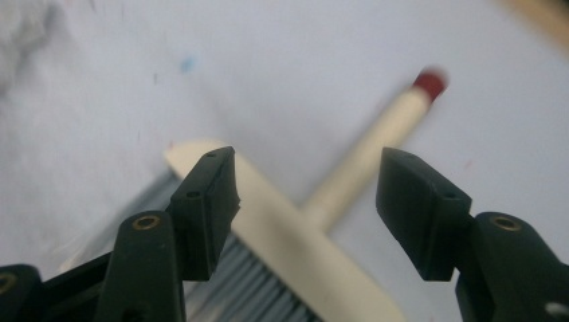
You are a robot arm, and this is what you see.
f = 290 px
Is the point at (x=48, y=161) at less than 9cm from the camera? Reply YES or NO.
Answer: NO.
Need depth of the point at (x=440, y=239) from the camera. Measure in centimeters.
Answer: 7.4cm.
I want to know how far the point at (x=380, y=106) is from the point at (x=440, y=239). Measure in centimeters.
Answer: 15.8cm.
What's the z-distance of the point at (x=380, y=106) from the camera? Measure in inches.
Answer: 8.6in.
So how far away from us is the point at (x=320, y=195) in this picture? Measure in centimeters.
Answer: 17.5cm.
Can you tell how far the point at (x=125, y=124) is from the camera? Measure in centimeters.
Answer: 17.9cm.
